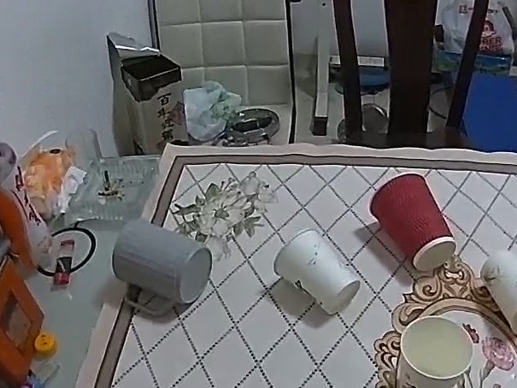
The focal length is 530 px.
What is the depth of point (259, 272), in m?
0.685
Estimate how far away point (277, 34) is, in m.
1.416
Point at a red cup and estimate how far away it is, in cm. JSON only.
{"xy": [403, 204], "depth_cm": 65.7}
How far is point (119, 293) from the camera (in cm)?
67.2
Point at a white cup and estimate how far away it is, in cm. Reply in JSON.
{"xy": [308, 261], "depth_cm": 61.2}
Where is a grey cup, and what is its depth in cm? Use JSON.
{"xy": [152, 258], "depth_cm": 61.3}
